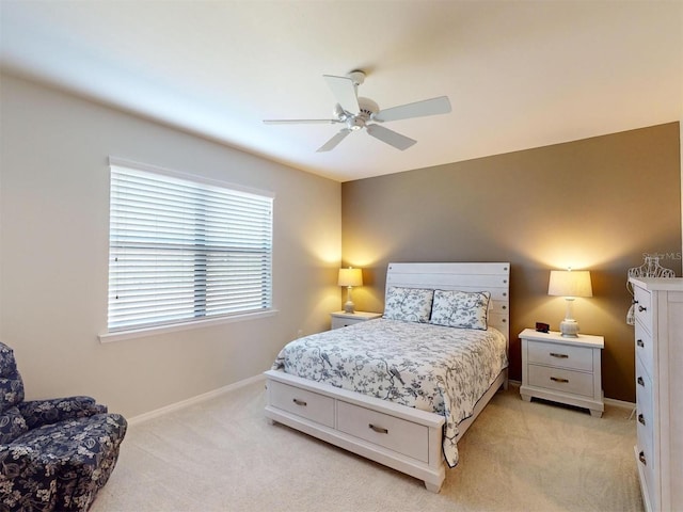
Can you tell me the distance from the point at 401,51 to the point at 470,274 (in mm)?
2677

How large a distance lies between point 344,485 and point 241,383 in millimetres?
2010

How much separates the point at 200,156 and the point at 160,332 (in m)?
1.74

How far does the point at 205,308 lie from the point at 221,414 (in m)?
1.04

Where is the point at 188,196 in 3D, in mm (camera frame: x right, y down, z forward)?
(-1515, -586, 3307)

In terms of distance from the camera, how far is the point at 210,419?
2.89m

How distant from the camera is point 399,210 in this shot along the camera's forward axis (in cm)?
463

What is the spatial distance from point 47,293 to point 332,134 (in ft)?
8.67

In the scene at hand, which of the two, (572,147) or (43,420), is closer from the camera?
(43,420)

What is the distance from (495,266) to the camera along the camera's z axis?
379 centimetres

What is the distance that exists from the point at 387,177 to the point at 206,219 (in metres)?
2.53

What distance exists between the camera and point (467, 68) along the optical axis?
7.00ft

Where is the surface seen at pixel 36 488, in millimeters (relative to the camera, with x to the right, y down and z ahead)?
(-1455, 1108, 1596)

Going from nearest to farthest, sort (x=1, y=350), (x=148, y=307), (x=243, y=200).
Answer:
(x=1, y=350) < (x=148, y=307) < (x=243, y=200)

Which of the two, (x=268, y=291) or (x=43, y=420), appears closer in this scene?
(x=43, y=420)

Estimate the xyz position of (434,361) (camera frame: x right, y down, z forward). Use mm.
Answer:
(653, 735, 2336)

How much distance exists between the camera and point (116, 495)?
1.95 m

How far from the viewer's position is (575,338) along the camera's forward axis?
3119mm

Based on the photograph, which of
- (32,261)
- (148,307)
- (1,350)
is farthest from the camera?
(148,307)

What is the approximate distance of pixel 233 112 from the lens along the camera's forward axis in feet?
9.14

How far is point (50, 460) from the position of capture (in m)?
1.63

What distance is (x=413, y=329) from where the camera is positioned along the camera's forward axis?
11.3 ft
